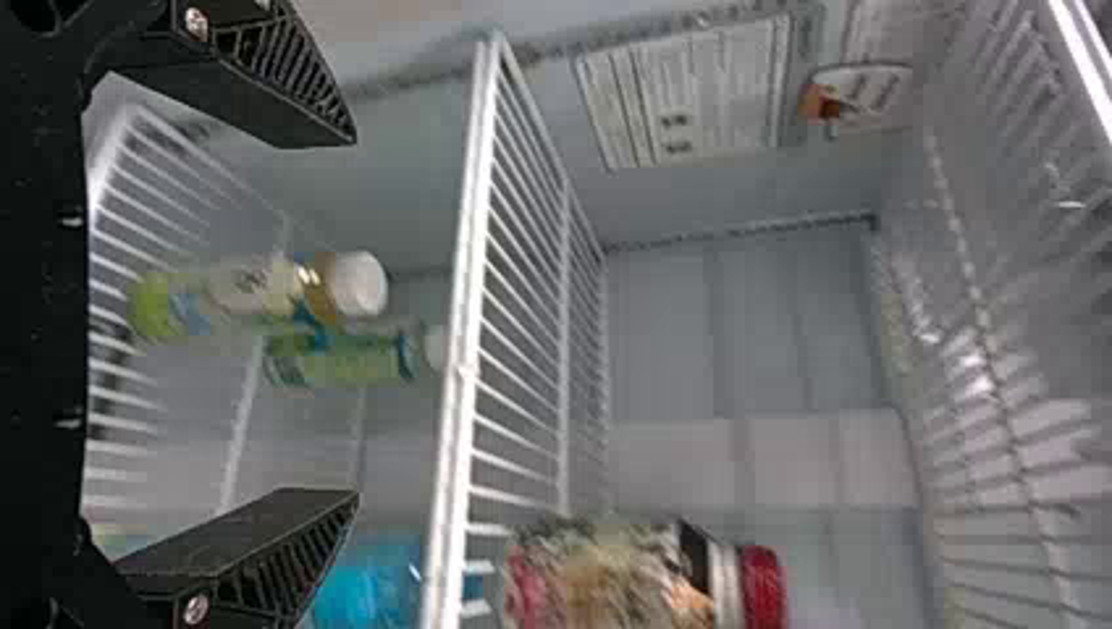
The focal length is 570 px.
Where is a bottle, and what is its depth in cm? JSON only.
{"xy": [271, 294], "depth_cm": 36.7}
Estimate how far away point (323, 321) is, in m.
0.37
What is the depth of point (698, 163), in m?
0.49
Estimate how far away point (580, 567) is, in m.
0.27
